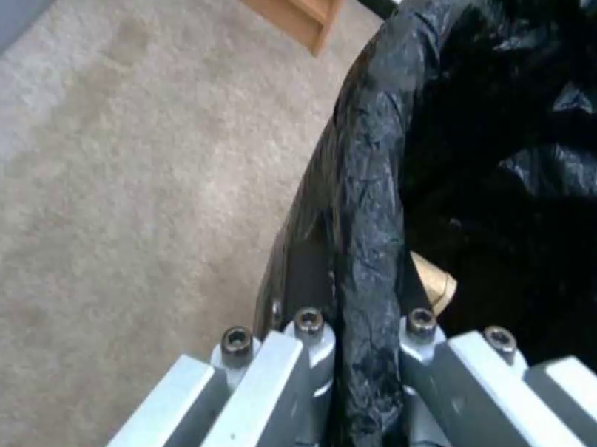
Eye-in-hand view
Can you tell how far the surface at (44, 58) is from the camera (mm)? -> I'd say 487 millimeters.
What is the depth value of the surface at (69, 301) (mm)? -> About 369 millimeters.
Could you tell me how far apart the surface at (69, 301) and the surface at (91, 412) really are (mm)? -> Roughly 89 millimeters in a straight line.
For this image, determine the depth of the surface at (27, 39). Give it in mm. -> It's 489 millimeters away.
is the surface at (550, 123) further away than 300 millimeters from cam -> nope
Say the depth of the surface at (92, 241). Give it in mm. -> Depth: 407 millimeters.
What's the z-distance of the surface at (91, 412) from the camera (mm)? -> 335 millimeters or so.
